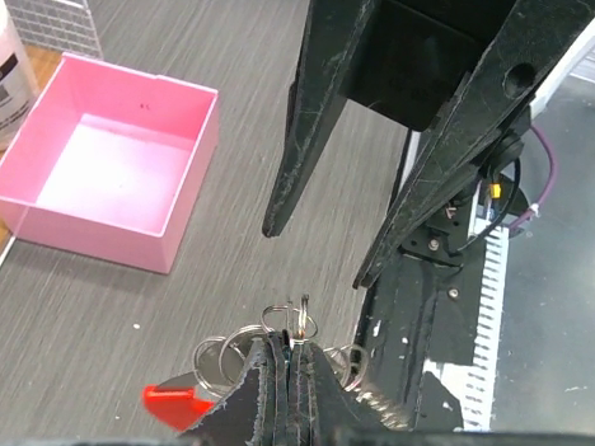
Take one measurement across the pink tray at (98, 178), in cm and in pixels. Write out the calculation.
Physical span ≈ 17.8 cm
Edge pixels: (78, 251), (124, 69)
Span in pixels = √((124 − 78)² + (251 − 69)²) = 188 px
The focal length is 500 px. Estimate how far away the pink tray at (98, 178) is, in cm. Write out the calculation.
Depth = focal length × physical span ÷ span in pixels = 500 × 17.8 ÷ 188 = 47.3 cm
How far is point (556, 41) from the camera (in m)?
0.138
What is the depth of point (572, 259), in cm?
53.9
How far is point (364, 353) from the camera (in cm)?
45.2
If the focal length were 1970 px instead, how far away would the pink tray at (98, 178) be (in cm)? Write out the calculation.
Depth = focal length × physical span ÷ span in pixels = 1970 × 17.8 ÷ 188 = 186.5 cm
